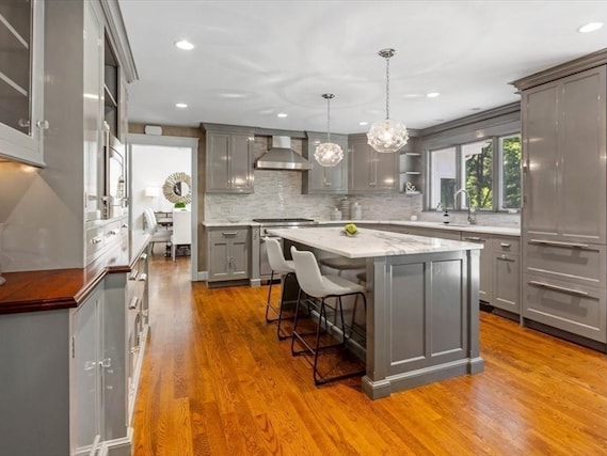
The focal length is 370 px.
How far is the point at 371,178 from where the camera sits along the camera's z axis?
6.20m

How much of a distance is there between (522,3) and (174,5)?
2.14 metres

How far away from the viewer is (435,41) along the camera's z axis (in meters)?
2.75

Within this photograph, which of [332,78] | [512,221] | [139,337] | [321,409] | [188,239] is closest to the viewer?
[321,409]

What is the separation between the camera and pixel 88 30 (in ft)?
5.98

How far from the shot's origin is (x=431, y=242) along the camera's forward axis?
2703 millimetres

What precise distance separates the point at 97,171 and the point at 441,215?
16.6ft

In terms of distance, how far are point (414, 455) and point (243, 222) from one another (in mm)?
4293

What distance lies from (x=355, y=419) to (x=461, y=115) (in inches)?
173

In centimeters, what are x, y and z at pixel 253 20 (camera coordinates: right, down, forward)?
(-33, -138, 246)

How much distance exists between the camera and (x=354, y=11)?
7.70ft

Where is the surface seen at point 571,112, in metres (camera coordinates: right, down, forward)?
(2.29, -0.98, 3.14)

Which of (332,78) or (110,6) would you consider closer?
(110,6)

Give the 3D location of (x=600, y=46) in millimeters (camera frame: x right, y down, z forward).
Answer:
(2288, -1399, 2837)

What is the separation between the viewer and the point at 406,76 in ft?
11.4

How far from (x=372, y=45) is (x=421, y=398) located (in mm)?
2518

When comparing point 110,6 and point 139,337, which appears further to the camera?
point 139,337

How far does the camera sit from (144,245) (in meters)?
2.70

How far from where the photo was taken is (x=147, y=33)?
2.65 meters

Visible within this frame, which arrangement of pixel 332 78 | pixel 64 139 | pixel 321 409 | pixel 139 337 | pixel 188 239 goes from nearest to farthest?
pixel 64 139 → pixel 321 409 → pixel 139 337 → pixel 332 78 → pixel 188 239

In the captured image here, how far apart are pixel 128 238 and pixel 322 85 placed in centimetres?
234

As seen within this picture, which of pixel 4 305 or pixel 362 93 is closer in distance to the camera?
pixel 4 305

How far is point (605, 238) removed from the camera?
294 centimetres
